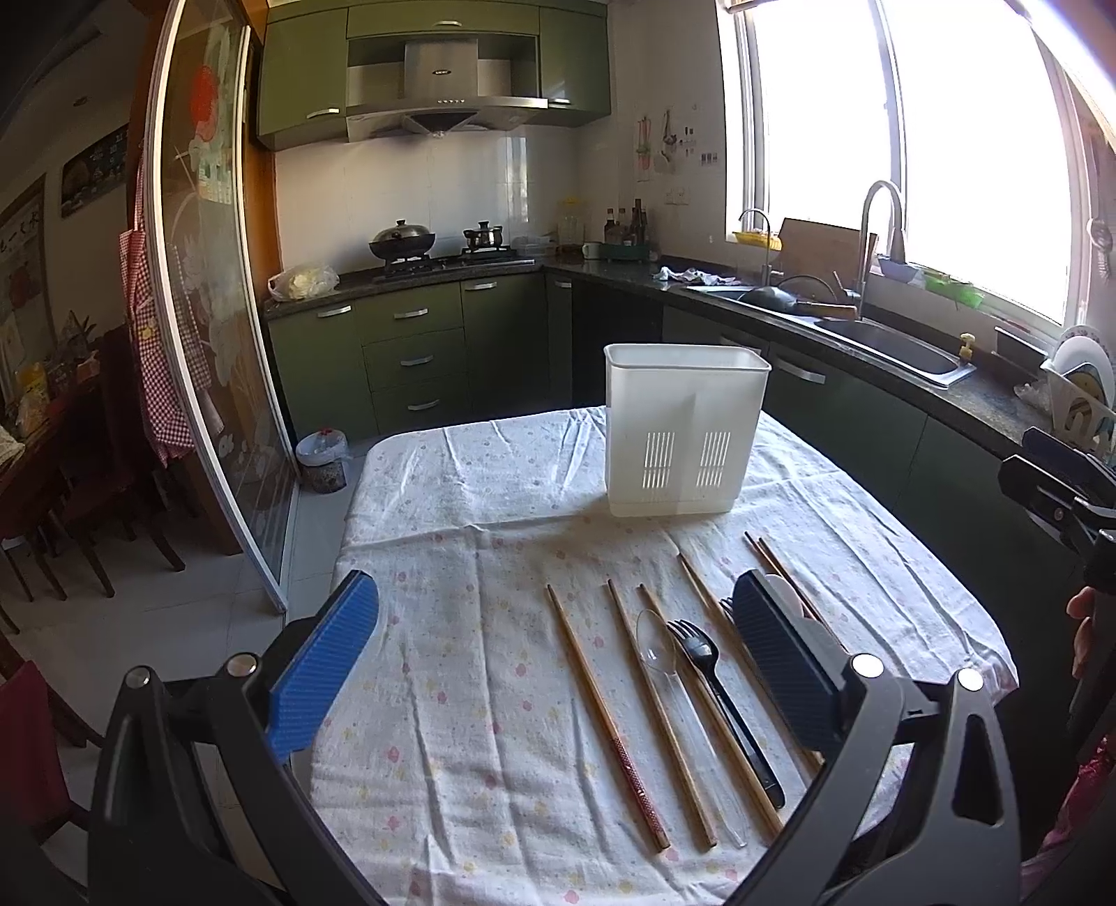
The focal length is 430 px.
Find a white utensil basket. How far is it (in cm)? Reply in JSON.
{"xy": [683, 407], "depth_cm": 35.2}
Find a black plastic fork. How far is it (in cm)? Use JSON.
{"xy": [703, 652], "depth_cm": 27.2}
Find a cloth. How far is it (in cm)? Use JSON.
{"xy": [466, 778], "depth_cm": 20.3}
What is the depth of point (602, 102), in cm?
167.8
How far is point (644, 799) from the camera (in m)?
0.185
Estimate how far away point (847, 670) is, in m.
0.061
